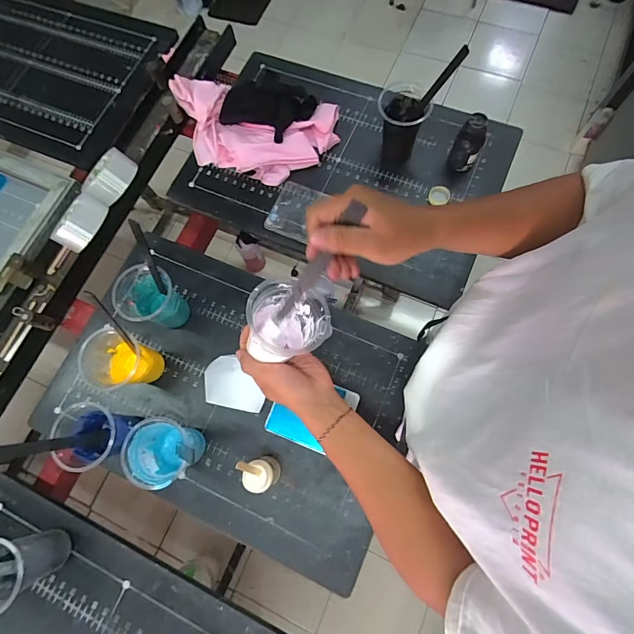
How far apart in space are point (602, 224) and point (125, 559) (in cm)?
74.3

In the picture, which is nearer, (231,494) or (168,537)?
(231,494)

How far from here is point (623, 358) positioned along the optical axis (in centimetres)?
22.9

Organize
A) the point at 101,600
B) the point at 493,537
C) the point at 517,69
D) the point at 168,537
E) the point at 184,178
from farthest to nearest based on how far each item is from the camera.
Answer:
the point at 517,69 > the point at 168,537 > the point at 184,178 > the point at 101,600 > the point at 493,537

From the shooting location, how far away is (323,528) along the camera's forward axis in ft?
1.864

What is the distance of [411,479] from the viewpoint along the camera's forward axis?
15.74 inches

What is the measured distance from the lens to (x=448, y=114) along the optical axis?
2.292 feet

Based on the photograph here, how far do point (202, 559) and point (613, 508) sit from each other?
1346mm

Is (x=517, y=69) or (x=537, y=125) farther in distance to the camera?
(x=517, y=69)

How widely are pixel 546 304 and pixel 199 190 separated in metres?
0.643

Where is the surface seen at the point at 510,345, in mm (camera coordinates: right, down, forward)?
(176, 26, 341)

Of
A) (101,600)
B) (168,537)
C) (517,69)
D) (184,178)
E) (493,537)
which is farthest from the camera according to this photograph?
(517,69)

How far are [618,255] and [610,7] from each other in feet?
5.898

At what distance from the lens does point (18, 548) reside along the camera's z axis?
0.498m

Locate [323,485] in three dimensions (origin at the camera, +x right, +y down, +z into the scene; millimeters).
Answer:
(10, 261, 583)

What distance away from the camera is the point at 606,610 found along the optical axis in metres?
0.185

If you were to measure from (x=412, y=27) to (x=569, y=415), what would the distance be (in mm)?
1796

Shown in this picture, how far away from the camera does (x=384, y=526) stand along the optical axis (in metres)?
0.389

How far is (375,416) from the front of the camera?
598 mm

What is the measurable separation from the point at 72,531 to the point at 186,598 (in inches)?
8.24

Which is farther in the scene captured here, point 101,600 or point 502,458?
point 101,600

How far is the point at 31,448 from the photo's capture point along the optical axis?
487mm

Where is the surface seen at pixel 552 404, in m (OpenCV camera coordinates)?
(0.162, 0.060, 0.257)
